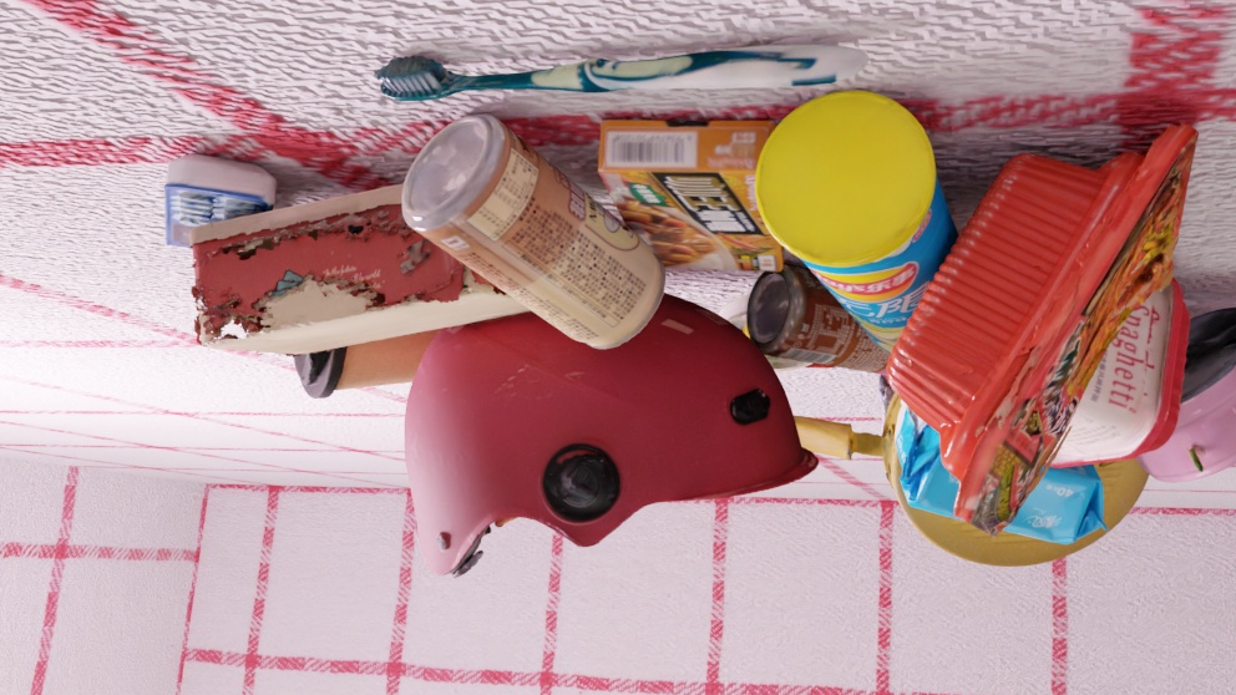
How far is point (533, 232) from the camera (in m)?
0.484
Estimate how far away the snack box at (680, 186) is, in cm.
55.0
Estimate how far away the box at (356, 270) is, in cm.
57.9
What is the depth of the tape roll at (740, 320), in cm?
79.0
